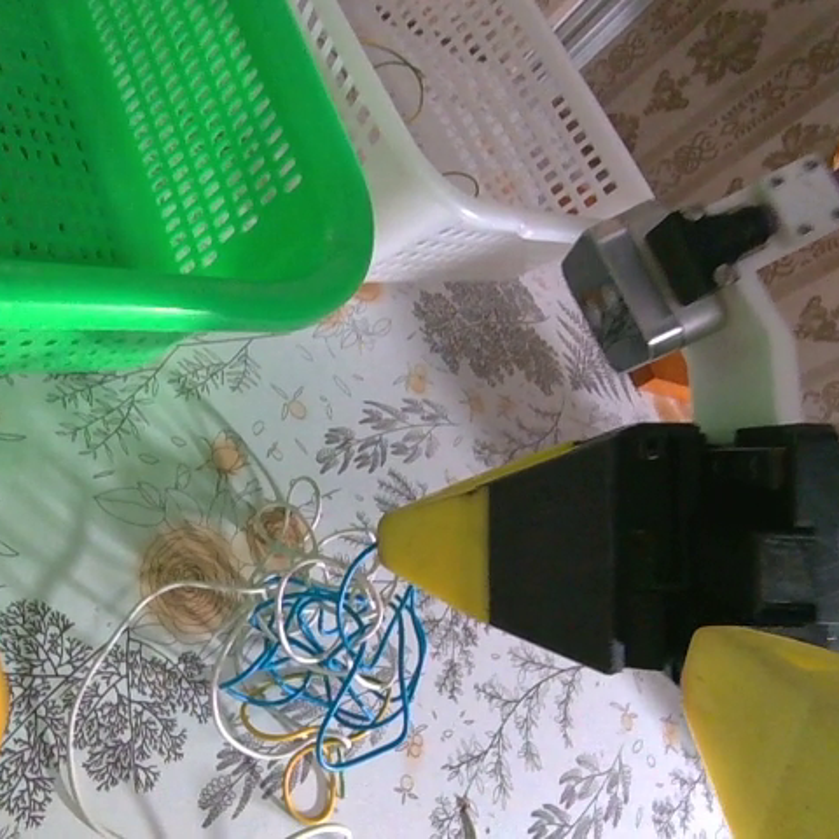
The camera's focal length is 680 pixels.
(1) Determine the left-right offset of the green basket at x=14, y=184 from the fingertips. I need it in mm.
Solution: Left 127 millimetres
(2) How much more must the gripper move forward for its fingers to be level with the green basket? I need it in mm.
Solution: 210 millimetres
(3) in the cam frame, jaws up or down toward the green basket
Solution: Up
